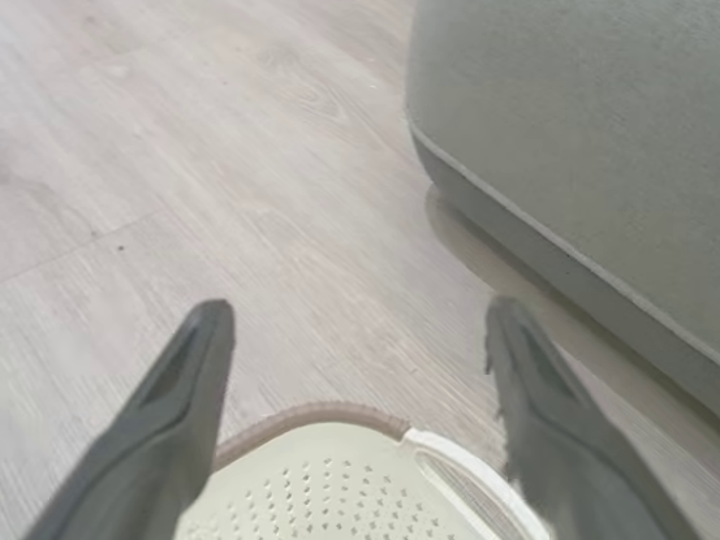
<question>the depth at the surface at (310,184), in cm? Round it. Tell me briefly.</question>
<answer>The depth is 75 centimeters.</answer>
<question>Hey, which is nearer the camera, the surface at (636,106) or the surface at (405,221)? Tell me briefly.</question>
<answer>The nearer one is the surface at (636,106).</answer>
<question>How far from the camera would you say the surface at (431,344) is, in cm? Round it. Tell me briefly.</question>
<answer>Looks like 62 centimeters.</answer>
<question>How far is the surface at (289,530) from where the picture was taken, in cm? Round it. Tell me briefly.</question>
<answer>Maybe 46 centimeters.</answer>
